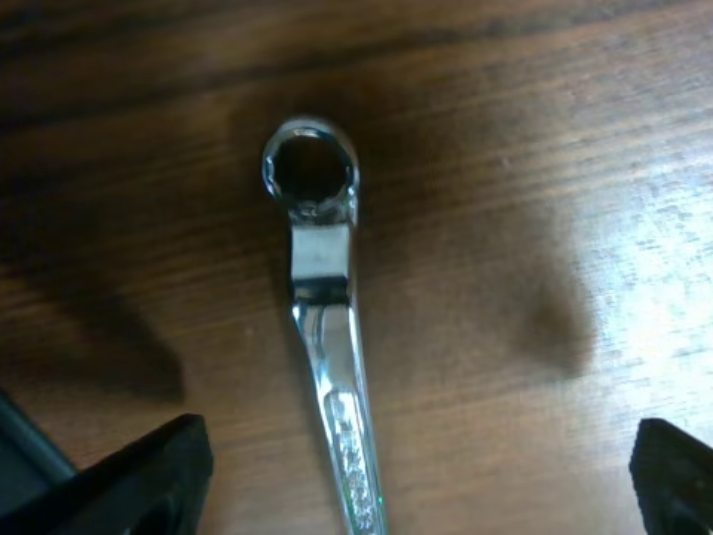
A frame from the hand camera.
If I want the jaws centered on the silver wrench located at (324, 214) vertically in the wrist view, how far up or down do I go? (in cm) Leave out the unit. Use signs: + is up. +4.5
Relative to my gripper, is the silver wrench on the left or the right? left
